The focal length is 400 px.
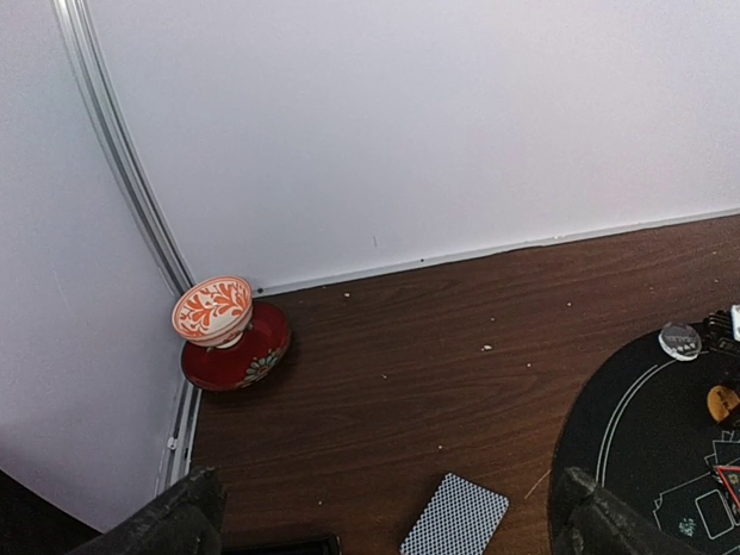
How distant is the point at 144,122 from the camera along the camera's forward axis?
0.45m

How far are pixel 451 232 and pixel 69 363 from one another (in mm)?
536

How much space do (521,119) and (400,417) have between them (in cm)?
41.6

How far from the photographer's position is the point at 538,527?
0.938 feet

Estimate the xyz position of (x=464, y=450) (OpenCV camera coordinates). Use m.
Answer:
(0.092, 0.170, 0.362)

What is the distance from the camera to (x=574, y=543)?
0.07 metres

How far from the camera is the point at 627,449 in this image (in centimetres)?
31.8

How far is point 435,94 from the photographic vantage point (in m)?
0.47

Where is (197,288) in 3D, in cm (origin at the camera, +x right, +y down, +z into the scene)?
(-24.5, 1.5, 53.4)

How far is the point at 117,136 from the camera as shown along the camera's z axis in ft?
1.45

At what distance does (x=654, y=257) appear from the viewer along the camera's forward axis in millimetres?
532

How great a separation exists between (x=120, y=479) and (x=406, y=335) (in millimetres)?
389

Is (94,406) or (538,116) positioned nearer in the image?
(94,406)

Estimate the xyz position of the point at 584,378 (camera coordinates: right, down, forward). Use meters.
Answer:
(0.242, 0.113, 0.398)

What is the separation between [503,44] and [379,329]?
15.89 inches

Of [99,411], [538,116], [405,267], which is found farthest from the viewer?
[405,267]

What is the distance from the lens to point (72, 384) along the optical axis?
32.3 cm

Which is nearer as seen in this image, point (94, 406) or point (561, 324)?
point (94, 406)

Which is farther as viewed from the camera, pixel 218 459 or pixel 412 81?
pixel 412 81

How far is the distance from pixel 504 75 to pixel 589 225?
30.3 cm

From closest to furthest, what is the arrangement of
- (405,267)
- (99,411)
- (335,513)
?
(335,513), (99,411), (405,267)

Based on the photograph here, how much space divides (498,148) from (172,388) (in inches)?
22.79

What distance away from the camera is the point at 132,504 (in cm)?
35.3
